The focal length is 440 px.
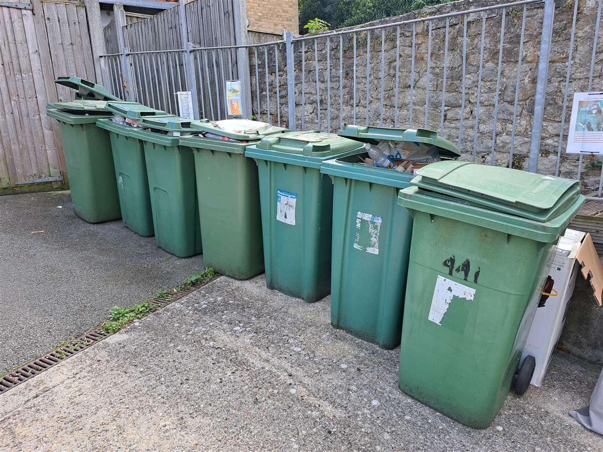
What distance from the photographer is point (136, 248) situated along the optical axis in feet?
15.4

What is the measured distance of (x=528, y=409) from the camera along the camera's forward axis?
2.44 metres

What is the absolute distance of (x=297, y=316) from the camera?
3.35 metres

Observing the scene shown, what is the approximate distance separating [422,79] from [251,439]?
5.57m

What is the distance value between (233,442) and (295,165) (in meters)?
1.85

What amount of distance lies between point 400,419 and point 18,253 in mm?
4173

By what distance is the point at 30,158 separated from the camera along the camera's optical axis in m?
6.63

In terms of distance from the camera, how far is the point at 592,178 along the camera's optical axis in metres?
5.09

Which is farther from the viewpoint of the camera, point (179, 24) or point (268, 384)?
point (179, 24)

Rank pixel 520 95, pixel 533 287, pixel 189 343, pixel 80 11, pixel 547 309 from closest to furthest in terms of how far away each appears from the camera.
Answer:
pixel 533 287 → pixel 547 309 → pixel 189 343 → pixel 520 95 → pixel 80 11

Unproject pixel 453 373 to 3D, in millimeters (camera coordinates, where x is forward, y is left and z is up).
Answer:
(2260, -787, -763)

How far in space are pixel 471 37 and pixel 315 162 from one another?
13.2 feet

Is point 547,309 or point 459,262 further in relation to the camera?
point 547,309

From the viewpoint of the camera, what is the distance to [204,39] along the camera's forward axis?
24.2 ft

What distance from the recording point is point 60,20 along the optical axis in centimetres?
652

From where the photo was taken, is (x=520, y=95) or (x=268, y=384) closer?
(x=268, y=384)

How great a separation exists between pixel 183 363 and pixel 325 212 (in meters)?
1.43

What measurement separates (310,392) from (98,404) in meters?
1.19

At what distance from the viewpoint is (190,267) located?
13.9ft

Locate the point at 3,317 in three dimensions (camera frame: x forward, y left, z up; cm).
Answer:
(334, 228, -70)

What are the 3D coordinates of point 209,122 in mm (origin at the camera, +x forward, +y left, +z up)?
(4039, 849, 954)

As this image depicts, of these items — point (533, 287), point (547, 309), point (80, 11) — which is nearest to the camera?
point (533, 287)

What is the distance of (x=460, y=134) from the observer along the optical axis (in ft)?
11.6
